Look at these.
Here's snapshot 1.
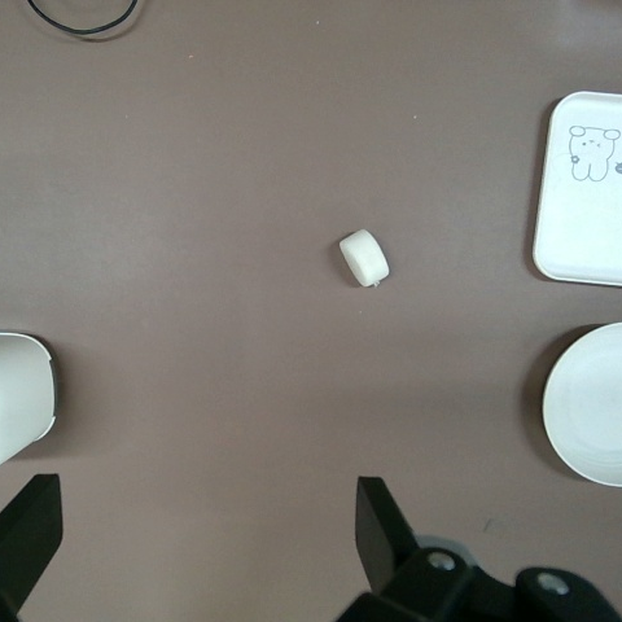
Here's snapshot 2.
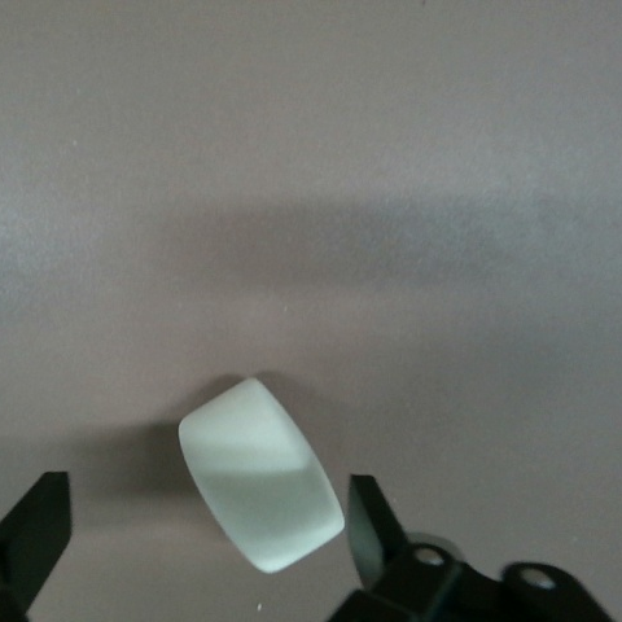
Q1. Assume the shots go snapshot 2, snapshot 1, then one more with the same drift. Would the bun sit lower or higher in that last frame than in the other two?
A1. higher

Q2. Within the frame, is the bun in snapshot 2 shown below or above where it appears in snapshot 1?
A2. below

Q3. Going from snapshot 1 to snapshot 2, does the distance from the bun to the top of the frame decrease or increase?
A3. increase

